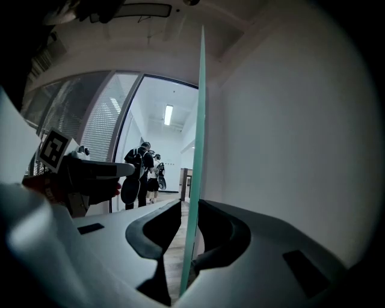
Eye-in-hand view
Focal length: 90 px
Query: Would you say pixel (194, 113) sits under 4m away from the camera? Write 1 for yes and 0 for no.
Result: 1
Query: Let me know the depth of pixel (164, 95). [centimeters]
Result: 280.8cm
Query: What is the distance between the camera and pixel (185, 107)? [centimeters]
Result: 336.3cm
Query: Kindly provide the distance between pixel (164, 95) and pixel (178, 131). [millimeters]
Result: 2218mm
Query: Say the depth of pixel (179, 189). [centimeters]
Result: 437.9cm
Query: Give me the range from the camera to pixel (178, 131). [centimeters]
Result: 484.0cm
